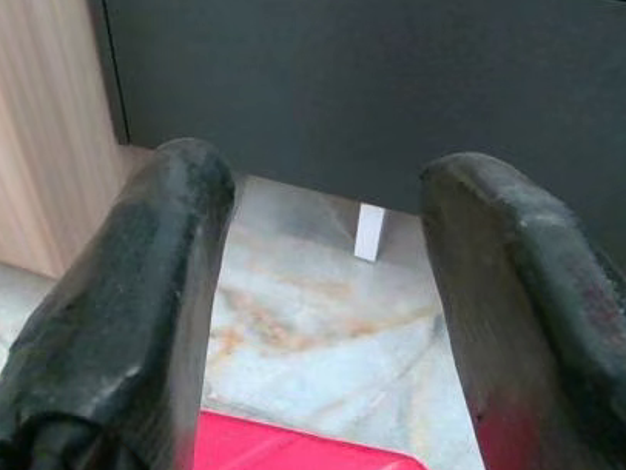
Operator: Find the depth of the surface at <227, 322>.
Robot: 0.938 meters
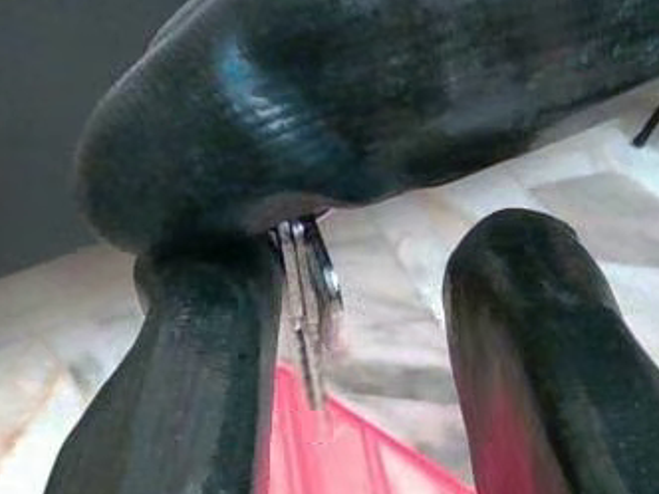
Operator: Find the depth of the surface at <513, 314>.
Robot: 0.076 meters
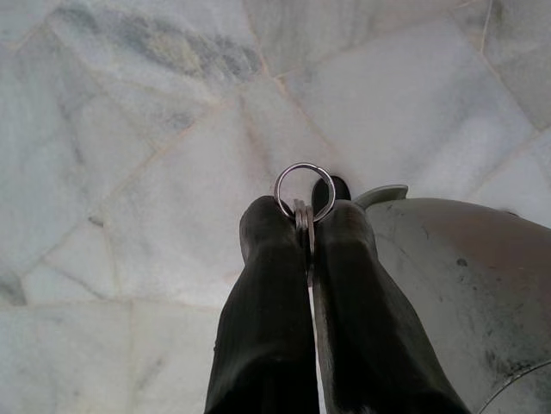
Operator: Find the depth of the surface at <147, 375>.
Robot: 0.705 meters
